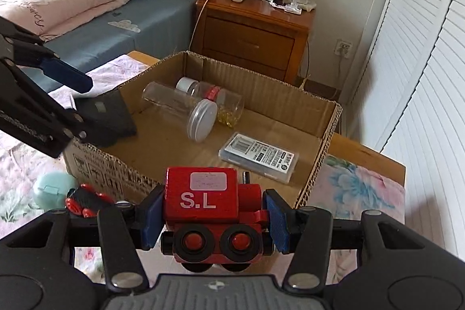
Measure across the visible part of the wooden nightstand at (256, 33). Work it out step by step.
Physical size ≈ 43.3 cm
Edges: (201, 16), (304, 48)
Size in the image = √((304 - 201)² + (48 - 16)²) = 108 px
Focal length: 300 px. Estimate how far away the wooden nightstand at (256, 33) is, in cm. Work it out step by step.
Distance from the camera = focal length · physical size / size in the image = 300 · 43.3 / 108 = 120.3 cm
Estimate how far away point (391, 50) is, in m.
0.97
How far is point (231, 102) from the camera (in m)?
0.38
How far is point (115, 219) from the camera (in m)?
0.08
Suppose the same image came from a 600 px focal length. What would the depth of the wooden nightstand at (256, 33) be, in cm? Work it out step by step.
Distance from the camera = focal length · physical size / size in the image = 600 · 43.3 / 108 = 240.6 cm
